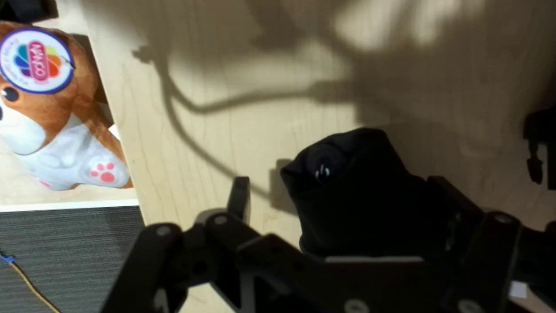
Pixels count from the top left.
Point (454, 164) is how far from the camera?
199 millimetres

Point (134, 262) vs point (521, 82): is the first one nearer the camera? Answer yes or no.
Yes

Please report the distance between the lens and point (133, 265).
91 millimetres

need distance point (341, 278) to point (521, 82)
172 millimetres

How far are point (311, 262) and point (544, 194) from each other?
201 millimetres

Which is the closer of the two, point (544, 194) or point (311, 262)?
Point (311, 262)

